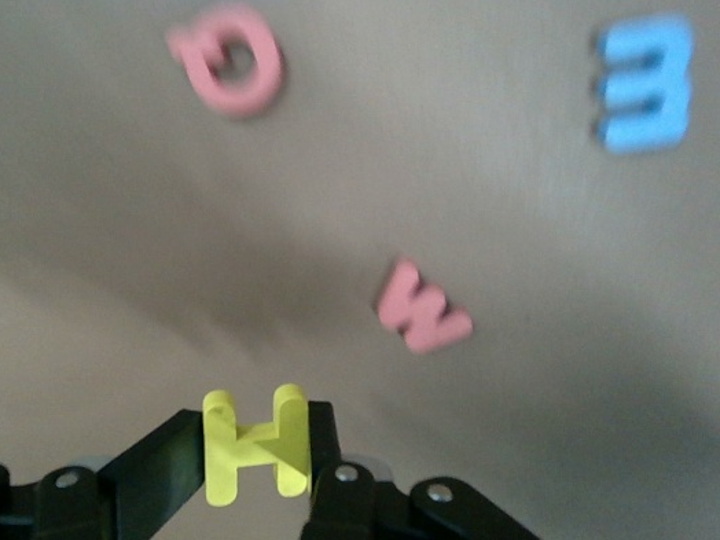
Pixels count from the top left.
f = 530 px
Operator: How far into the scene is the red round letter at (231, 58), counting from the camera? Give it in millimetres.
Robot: 185 millimetres
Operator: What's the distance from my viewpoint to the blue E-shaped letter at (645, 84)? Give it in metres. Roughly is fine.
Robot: 0.16 metres
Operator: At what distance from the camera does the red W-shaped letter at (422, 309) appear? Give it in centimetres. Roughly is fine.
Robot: 20 centimetres
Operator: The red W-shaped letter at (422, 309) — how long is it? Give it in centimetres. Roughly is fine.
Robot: 3 centimetres
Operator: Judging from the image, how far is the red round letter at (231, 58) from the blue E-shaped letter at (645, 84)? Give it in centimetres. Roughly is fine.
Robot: 13 centimetres
